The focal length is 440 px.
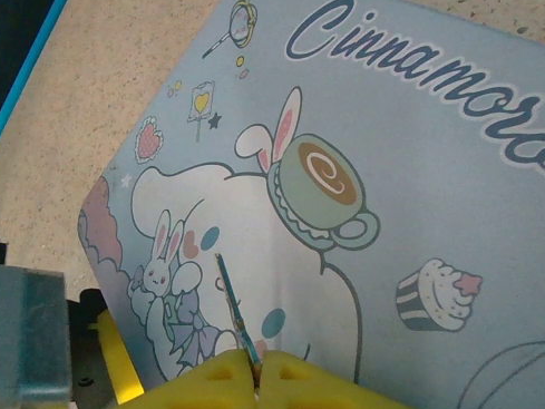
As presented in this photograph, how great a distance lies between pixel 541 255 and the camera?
0.255 ft

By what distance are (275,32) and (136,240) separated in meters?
0.082

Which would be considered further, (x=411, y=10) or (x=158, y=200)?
(x=158, y=200)

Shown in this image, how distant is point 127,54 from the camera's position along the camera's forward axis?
36.7cm

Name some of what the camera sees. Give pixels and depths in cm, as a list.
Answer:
- tin (418, 198): 9.5 cm
- key (233, 299): 11.4 cm

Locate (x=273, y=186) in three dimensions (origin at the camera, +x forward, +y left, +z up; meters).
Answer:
(0.119, 0.000, 0.005)

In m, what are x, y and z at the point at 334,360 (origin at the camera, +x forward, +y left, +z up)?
(0.093, -0.013, -0.033)

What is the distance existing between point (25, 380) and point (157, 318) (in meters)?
0.050

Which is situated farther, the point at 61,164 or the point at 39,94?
the point at 39,94

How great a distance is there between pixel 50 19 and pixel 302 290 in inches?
23.44

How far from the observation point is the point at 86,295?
169 millimetres

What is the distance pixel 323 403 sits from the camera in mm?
72

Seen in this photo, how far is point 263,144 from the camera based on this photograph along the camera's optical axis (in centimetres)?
12.5

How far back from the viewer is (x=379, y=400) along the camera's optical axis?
70 mm

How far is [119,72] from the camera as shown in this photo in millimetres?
364

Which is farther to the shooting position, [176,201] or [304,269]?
[176,201]

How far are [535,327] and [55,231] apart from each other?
347 millimetres

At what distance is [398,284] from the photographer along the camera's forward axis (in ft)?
0.297
